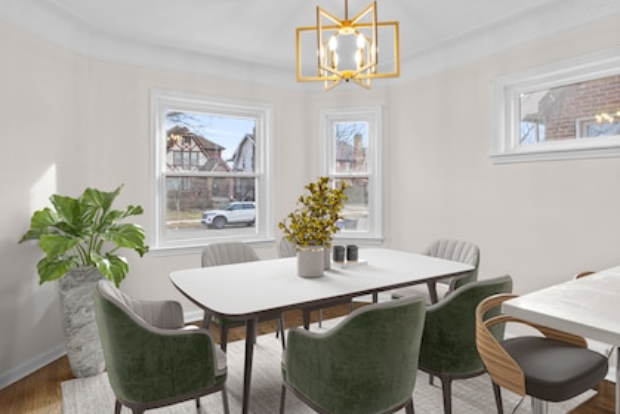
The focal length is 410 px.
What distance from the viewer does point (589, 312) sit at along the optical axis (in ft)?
3.46

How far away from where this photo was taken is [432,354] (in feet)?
6.98

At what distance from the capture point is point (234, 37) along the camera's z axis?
3.59 metres

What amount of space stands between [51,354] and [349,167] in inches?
134

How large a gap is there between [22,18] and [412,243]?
390 centimetres

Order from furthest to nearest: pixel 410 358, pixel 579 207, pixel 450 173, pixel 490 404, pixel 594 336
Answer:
1. pixel 450 173
2. pixel 579 207
3. pixel 490 404
4. pixel 410 358
5. pixel 594 336

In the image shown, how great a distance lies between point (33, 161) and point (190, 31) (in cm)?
162

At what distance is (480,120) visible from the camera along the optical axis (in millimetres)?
3779

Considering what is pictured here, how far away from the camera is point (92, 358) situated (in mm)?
2915

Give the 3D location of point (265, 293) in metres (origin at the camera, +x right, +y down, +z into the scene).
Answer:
(-0.24, 0.45, 2.18)

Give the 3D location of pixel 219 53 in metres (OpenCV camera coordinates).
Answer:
(-0.90, -1.52, 4.01)

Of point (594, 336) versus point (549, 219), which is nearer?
point (594, 336)

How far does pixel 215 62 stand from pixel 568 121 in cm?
318

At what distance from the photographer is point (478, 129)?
12.4 feet

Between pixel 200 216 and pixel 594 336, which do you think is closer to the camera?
pixel 594 336

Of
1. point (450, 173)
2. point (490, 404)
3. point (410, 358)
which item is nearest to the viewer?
point (410, 358)

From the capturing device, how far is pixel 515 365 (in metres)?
1.44

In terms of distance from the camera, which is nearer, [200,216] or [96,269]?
[96,269]

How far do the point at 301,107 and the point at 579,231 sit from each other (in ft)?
9.71

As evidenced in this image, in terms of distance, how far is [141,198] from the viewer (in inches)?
150

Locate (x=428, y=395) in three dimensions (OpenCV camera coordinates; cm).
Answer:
(76, 122, 276)

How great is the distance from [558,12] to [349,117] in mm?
2175

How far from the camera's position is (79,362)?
9.45 feet
